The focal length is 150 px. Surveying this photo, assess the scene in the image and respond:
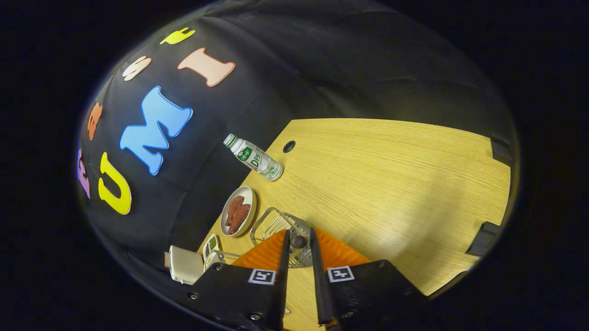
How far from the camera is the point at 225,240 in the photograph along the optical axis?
41.7 cm

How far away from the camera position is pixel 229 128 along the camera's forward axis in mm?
570

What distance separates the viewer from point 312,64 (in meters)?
0.496

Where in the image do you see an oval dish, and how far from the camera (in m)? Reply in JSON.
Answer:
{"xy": [238, 210], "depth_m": 0.430}

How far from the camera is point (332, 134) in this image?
0.394m

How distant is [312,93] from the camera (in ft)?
2.150

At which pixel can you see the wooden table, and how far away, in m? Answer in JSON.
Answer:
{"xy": [391, 184], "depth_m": 0.201}

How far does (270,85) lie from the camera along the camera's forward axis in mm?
587

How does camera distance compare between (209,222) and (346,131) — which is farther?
(209,222)

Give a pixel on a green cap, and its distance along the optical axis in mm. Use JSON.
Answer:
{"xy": [230, 140], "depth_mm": 331}

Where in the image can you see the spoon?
[298,241]

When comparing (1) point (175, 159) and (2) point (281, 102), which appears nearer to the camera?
(1) point (175, 159)

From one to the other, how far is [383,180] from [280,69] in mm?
698

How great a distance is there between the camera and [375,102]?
529 mm

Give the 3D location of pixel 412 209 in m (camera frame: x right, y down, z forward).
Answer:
(0.151, 0.058, 0.155)

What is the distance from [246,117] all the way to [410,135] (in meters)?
0.605

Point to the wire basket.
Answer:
(276, 223)

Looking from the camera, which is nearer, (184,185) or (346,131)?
(346,131)

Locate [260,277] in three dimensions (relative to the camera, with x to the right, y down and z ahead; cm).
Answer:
(-2.2, 6.8, 6.2)

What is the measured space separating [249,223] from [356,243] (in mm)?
285

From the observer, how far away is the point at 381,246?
15.5 cm

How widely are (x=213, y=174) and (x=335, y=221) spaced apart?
560 mm
